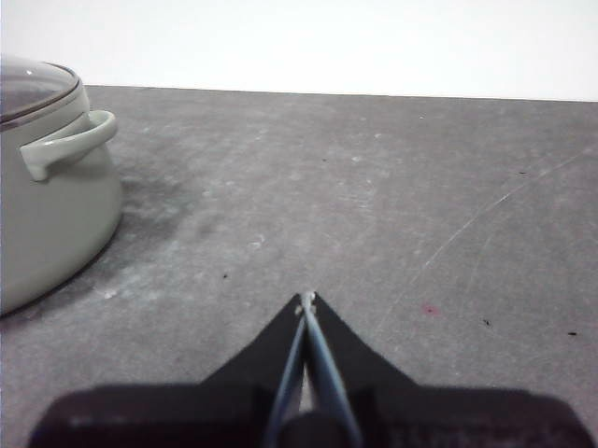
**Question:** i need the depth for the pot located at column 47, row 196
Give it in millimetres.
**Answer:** 286mm.

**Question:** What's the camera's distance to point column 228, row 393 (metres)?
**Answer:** 0.06m.

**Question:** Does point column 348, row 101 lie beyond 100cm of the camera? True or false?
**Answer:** False.

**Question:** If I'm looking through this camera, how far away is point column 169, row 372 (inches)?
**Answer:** 10in.

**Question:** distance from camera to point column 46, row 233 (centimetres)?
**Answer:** 29cm.

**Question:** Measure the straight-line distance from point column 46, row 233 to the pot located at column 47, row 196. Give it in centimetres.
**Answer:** 3cm.

